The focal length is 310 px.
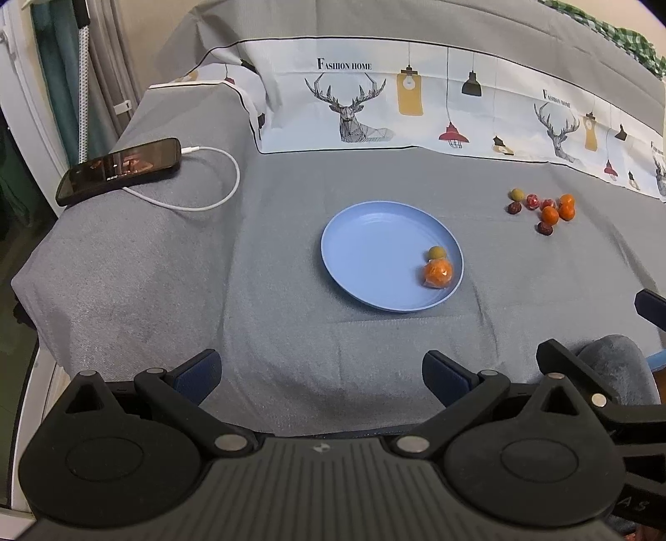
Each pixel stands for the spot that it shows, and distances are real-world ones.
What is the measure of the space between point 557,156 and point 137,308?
38.57 inches

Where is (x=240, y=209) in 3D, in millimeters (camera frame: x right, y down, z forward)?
(-132, -109, 469)

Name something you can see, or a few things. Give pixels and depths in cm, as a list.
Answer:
- blue plate [366,266]: 41.8 cm

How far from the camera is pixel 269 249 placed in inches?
17.41

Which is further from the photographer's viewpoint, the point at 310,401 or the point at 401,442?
the point at 310,401

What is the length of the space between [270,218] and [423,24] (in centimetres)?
59.8

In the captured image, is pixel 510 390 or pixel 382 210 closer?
pixel 510 390

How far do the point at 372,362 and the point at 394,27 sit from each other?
2.346 ft

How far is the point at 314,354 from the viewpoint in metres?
0.350

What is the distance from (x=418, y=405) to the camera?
0.313 metres

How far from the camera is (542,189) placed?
1.796ft

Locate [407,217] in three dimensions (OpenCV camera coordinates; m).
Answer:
(0.129, -0.095, 0.465)

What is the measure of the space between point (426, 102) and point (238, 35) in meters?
0.472

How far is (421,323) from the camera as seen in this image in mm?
368

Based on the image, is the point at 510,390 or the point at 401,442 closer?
the point at 401,442

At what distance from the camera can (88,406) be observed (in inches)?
2.82

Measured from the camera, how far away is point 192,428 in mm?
64

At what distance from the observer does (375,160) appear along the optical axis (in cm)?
58.4
